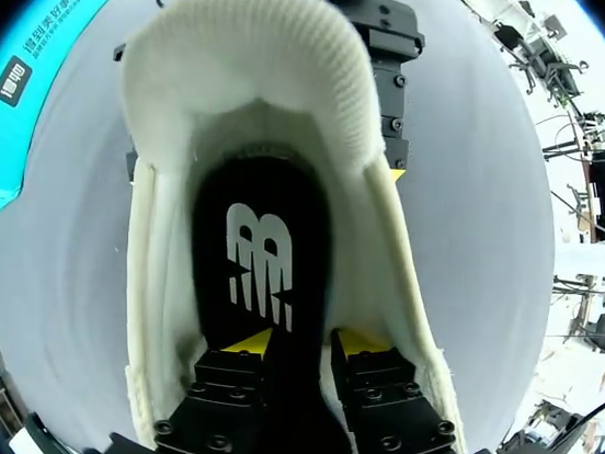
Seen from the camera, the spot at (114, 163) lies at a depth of 12.4 centimetres.
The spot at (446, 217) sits 15.0 centimetres from the camera.
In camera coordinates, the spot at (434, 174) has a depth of 15.1 centimetres.
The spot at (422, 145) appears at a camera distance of 15.2 centimetres.
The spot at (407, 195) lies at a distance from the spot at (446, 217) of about 3.9 centimetres.
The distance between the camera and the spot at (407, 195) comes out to 14.7 centimetres.
